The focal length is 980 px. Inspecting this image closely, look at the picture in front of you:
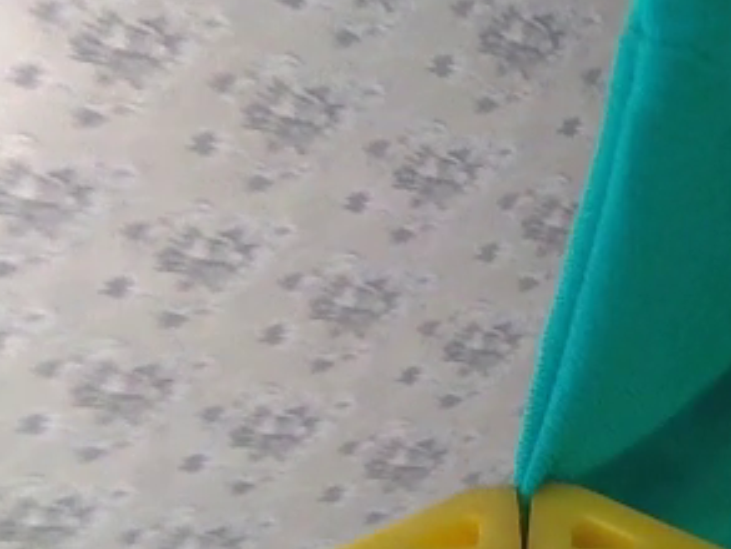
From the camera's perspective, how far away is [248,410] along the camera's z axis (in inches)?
22.70

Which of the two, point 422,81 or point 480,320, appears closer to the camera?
point 422,81

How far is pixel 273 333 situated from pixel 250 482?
96mm

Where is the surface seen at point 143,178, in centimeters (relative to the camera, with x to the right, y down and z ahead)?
(-11.0, -4.9, 50.8)

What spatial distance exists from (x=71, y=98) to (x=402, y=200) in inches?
6.98

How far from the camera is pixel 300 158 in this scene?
522mm

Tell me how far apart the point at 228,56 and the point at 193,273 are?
4.62 inches

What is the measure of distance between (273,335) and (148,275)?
7.6cm

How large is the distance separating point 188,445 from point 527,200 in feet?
0.771

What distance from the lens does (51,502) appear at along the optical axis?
571 millimetres

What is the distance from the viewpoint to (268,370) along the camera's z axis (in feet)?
1.867

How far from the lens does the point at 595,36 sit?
1.743ft

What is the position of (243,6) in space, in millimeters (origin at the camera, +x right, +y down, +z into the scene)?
(-60, -132, 483)

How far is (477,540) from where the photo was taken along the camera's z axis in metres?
0.082

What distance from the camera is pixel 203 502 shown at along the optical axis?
1.951ft

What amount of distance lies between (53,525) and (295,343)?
0.163 m

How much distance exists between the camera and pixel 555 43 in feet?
1.730

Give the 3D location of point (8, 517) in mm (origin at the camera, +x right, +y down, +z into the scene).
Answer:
(-188, 128, 568)

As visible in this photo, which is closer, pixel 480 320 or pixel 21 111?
pixel 21 111

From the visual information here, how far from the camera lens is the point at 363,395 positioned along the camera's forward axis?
1.939 ft
